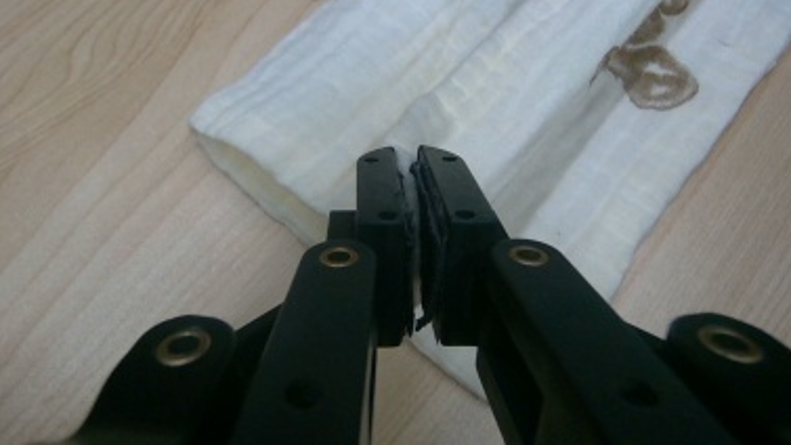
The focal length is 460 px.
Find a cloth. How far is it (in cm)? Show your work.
Position in the image: (563, 59)
Edge pixels: (194, 119), (731, 119)
Size in the image = 731 − 194 = 537 px
Physical size ≈ 19.0 cm
Distance from the camera = focal length × physical size / size in the image = 460 × 19.0 / 537 = 16.3 cm
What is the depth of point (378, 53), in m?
0.160
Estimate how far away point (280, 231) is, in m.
0.142
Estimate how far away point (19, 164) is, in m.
0.151
